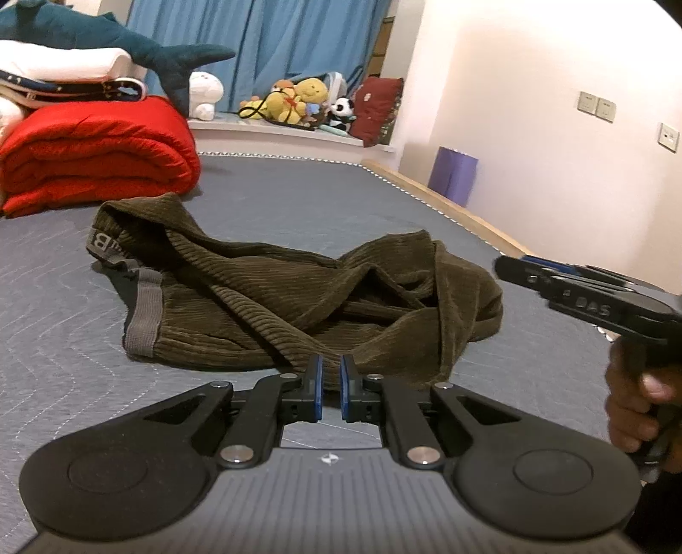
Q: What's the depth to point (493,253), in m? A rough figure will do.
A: 0.86m.
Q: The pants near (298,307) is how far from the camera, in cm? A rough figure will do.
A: Roughly 41cm.
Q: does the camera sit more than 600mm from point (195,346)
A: nope
